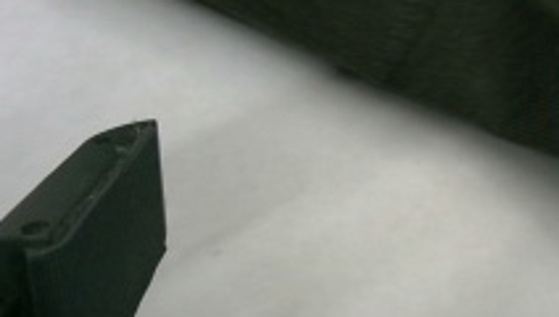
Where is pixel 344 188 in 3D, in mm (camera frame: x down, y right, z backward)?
(9, 20, -174)

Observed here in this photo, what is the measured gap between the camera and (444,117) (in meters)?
0.191

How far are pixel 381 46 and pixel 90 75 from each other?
0.279 feet

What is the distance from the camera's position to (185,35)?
0.577ft

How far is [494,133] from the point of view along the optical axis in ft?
0.598

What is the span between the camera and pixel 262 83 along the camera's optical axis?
0.177 metres

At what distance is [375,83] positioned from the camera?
0.584ft

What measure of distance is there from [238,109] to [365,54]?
4.2 cm

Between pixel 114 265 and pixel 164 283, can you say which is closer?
pixel 114 265

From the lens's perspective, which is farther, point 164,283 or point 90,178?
point 164,283

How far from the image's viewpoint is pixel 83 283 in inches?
2.90

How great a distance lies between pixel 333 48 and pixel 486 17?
1.92 inches

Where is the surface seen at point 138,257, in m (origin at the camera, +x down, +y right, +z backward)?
(0.015, -0.022, -0.092)

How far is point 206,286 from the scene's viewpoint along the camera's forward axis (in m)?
0.155

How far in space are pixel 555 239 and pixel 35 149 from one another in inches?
6.37

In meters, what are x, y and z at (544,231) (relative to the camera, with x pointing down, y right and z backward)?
(0.024, 0.089, -0.187)

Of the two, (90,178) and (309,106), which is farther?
(309,106)

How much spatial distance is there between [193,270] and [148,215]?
0.208 ft

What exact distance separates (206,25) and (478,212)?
0.346 ft

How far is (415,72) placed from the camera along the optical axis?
0.576 feet

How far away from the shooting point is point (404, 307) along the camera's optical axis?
0.167 m
